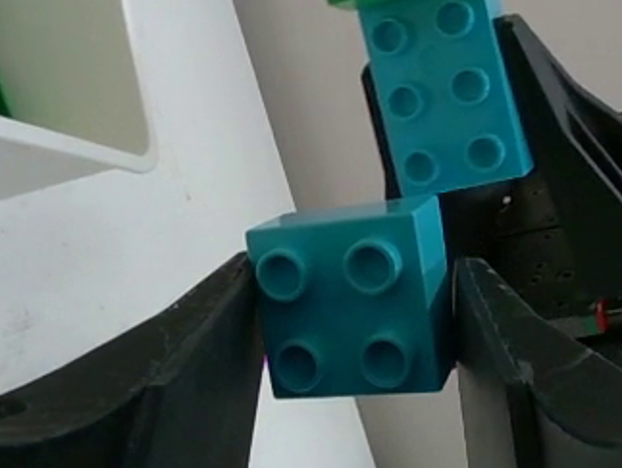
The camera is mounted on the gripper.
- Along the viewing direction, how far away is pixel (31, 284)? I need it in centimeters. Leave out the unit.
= 35.4
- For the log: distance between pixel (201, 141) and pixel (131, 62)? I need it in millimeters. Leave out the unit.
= 244
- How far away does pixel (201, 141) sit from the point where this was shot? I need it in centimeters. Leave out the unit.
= 54.4
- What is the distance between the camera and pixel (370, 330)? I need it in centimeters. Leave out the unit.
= 13.6
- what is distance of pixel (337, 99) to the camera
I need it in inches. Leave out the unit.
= 27.4
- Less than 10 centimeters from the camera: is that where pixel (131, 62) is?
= no
